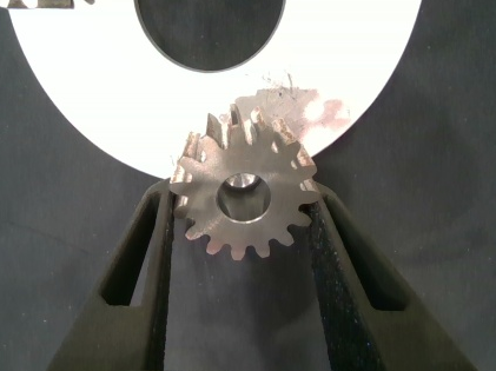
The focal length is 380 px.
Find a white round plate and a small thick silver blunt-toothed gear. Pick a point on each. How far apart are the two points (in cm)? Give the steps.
White round plate: at (88, 75), depth ≈ 13.9 cm
Small thick silver blunt-toothed gear: at (244, 193), depth ≈ 12.1 cm
Gap across the image ≈ 7.0 cm
Depth gap = 13.9 − 12.1 = 1.8 cm
Distance = √(gap across the image² + depth gap²) = √(7.0² + 1.8²) = 7.2 cm
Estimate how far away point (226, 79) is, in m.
0.14
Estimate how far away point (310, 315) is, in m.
0.19
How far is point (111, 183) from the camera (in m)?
0.17
